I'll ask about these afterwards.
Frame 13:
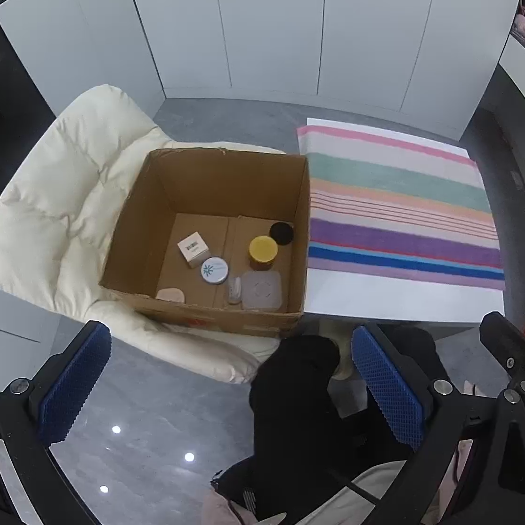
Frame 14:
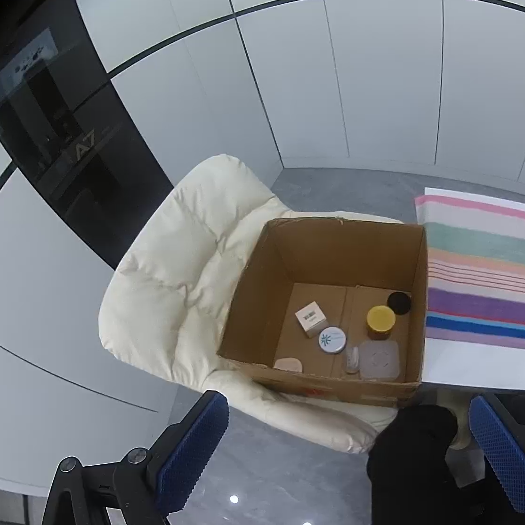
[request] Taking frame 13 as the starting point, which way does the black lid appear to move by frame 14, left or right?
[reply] right
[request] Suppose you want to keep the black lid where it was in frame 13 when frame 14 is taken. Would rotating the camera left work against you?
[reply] yes
